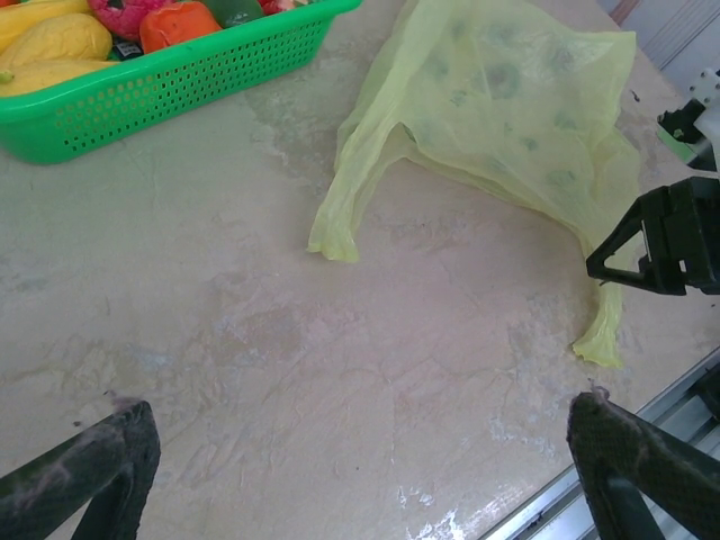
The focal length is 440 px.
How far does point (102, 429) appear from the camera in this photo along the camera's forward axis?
0.080m

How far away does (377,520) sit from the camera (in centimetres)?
29.9

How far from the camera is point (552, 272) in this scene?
0.431m

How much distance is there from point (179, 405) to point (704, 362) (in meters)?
0.486

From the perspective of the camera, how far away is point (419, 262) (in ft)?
1.304

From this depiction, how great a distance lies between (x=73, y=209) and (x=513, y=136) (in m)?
0.423

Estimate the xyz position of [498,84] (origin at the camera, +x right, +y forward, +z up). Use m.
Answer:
(0.157, 0.477, 0.200)

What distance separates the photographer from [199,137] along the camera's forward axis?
396mm

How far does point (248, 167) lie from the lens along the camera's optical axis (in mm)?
396

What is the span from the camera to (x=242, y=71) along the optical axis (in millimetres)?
390

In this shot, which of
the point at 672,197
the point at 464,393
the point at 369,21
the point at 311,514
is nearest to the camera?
the point at 672,197

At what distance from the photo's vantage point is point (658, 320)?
1.440 feet

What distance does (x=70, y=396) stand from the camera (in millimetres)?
285

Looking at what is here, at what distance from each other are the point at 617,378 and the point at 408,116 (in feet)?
1.031

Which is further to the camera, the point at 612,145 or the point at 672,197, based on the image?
the point at 612,145

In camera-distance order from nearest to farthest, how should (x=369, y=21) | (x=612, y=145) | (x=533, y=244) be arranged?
(x=533, y=244)
(x=612, y=145)
(x=369, y=21)

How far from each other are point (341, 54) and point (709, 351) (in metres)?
0.497

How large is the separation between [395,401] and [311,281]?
0.116 m

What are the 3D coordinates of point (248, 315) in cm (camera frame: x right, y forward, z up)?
(-8.3, 33.8, -3.7)

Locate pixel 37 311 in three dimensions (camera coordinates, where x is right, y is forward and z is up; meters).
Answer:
(-0.221, 0.302, -0.030)

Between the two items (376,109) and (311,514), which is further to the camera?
(376,109)

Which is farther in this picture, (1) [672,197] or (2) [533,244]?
(2) [533,244]

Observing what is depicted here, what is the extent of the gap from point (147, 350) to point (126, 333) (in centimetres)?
2.0
